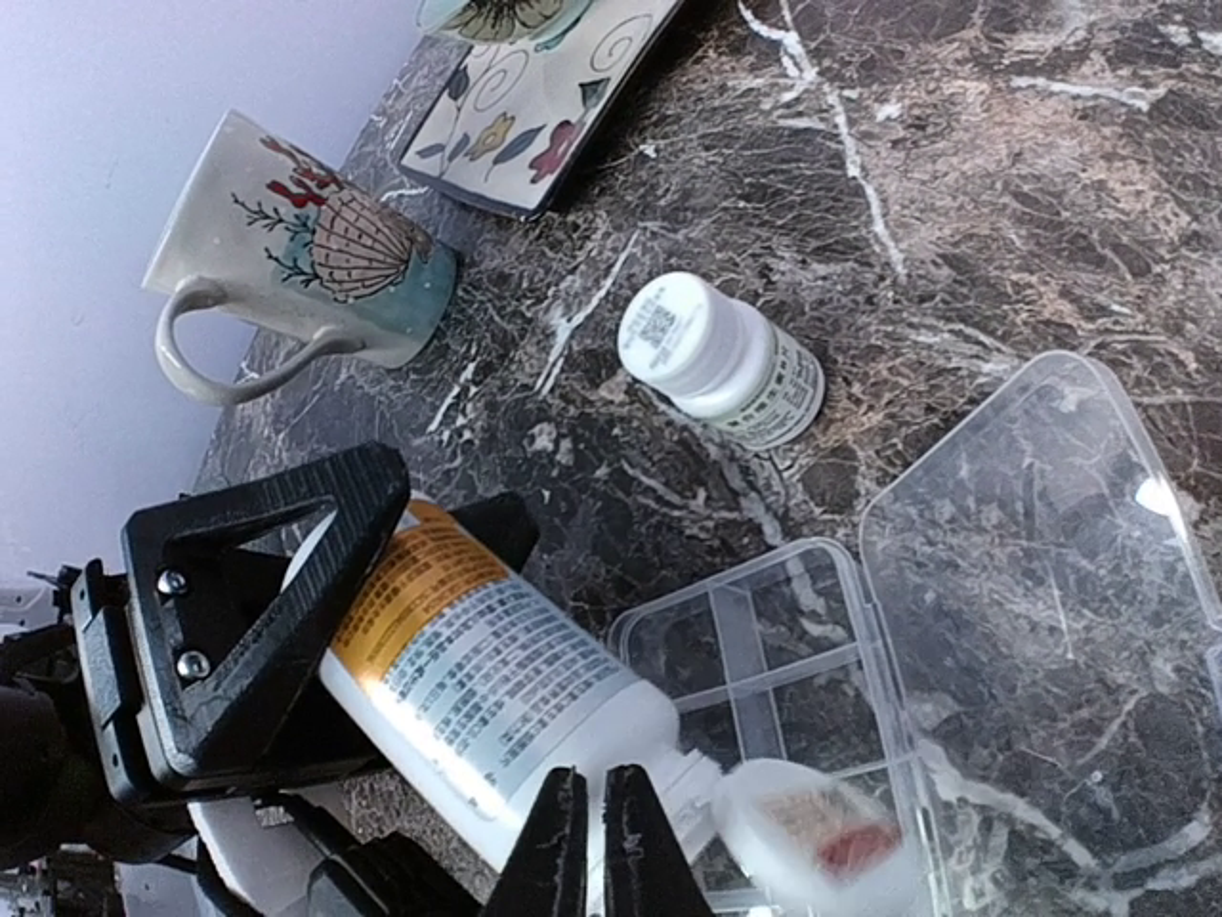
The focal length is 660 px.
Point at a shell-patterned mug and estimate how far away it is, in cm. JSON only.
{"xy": [273, 243], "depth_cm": 24.3}
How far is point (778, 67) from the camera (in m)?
0.204
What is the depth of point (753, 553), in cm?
16.2
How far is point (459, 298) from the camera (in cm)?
30.5
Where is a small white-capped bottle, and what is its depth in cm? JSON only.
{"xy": [697, 344], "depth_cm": 12.9}
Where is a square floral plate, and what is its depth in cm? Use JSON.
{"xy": [506, 128], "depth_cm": 31.2}
